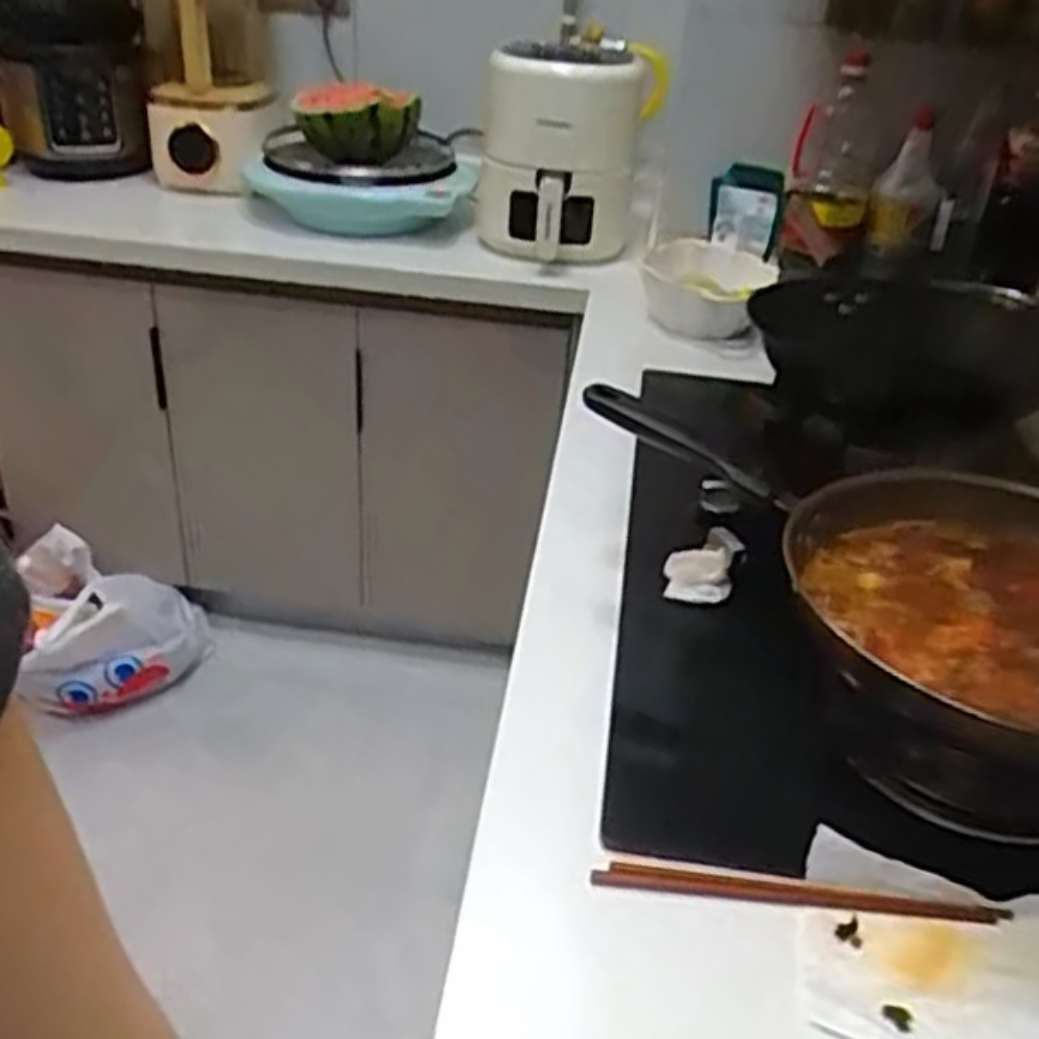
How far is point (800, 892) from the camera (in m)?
0.64
